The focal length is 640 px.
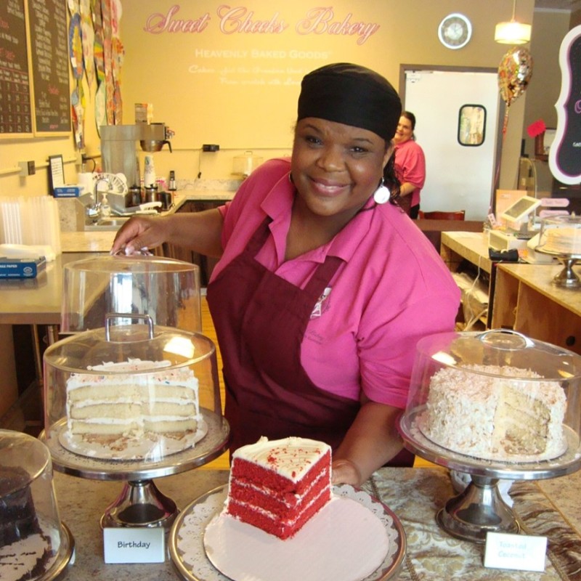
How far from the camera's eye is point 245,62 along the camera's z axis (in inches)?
273

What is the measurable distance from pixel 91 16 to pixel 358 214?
14.9 ft

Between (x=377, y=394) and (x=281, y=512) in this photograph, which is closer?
(x=281, y=512)

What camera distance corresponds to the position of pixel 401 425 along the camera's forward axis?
4.08 ft

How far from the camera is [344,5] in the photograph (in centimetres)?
691

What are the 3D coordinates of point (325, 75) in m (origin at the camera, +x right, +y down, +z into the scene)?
(0.08, -0.49, 1.46)

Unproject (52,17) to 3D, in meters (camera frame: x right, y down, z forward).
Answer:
(-1.48, -1.70, 3.97)

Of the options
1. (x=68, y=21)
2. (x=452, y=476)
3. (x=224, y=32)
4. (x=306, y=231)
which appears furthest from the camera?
(x=224, y=32)

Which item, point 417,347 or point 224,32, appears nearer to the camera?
point 417,347

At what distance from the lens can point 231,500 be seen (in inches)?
41.5

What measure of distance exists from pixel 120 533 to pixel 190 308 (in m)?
0.80

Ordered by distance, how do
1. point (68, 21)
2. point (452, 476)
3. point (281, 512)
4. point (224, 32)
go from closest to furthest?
point (281, 512) → point (452, 476) → point (68, 21) → point (224, 32)

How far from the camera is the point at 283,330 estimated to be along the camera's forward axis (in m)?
1.52

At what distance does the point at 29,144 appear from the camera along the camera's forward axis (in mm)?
3641

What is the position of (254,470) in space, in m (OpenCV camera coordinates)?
(-0.06, 0.29, 1.03)

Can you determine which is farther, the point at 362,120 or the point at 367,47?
the point at 367,47

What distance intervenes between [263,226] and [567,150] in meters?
1.07

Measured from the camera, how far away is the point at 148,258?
1.73 metres

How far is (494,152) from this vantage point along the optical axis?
7.70 m

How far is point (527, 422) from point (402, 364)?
0.30m

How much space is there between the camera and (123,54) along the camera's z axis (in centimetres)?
671

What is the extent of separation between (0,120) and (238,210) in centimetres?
175

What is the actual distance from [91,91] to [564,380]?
4.88 m
